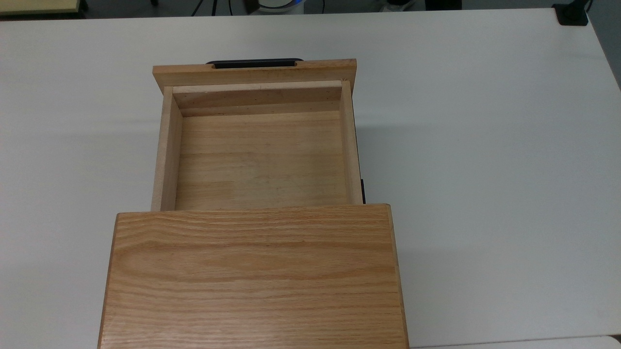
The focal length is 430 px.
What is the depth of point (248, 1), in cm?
57.4
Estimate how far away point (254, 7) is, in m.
0.582
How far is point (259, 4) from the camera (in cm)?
58.2
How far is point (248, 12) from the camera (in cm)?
58.8
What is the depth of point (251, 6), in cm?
57.6
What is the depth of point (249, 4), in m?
0.578
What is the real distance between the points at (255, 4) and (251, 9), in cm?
1.0
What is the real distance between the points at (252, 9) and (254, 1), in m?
0.011
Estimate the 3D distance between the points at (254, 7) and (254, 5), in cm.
0.3
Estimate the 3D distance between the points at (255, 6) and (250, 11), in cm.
1.2
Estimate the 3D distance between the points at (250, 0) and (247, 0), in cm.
0.8
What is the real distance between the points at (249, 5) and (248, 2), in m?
0.004
